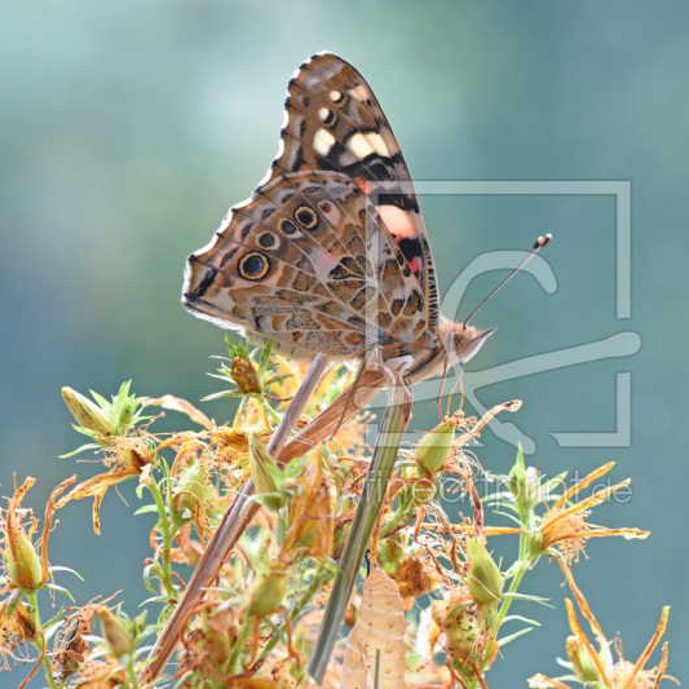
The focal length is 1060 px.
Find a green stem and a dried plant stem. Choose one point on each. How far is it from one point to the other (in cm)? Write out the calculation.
Green stem: pixel (362, 526), depth: about 10.6 cm
Dried plant stem: pixel (229, 528), depth: about 11.5 cm
Gap in the image plane: about 1.6 cm
Depth gap = 11.5 - 10.6 = 0.9 cm
Total distance = sqrt(gap in the image plane^2 + depth gap^2) = sqrt(1.6^2 + 0.9^2) = 1.8 cm
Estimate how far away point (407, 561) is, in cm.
13.0
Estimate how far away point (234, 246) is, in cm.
16.7
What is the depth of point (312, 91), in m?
0.171
